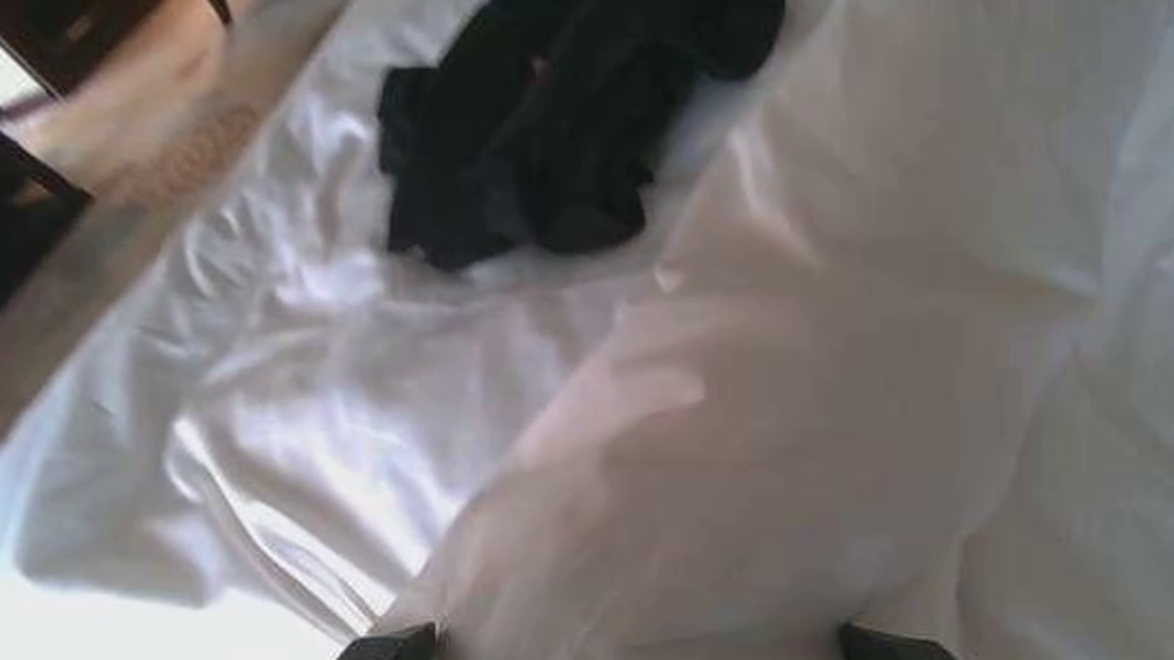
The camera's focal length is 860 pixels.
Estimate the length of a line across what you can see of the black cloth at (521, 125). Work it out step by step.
Physical size ≈ 27.2 cm
Opposite edges: (382, 161), (759, 65)
Size in pixels = √((759 - 382)² + (161 - 65)²) = 389 px
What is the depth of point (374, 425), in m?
0.52
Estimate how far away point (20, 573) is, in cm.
59.5
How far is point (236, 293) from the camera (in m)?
0.71
